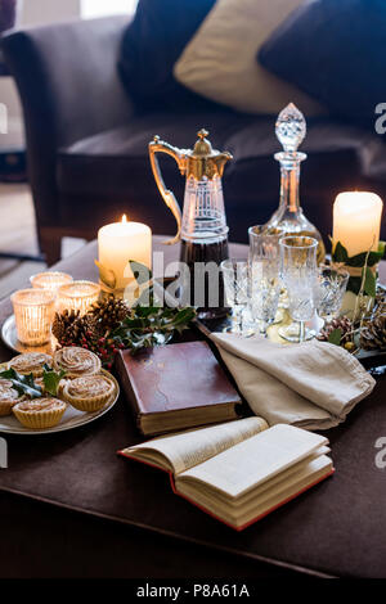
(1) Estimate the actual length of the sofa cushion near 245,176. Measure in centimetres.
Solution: 77.4
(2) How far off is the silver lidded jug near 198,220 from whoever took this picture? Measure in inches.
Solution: 59.0
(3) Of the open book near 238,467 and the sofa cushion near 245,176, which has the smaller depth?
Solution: open book
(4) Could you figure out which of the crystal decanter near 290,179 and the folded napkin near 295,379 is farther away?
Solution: crystal decanter
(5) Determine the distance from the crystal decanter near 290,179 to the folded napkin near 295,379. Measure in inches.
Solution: 16.7
